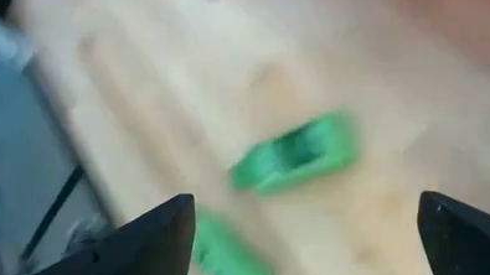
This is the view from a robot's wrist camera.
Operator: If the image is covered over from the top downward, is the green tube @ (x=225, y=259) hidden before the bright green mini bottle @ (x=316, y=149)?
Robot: No
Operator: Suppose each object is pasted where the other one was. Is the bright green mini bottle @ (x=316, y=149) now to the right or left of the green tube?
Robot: Left
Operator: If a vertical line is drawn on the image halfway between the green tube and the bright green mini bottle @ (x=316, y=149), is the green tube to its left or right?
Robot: Left
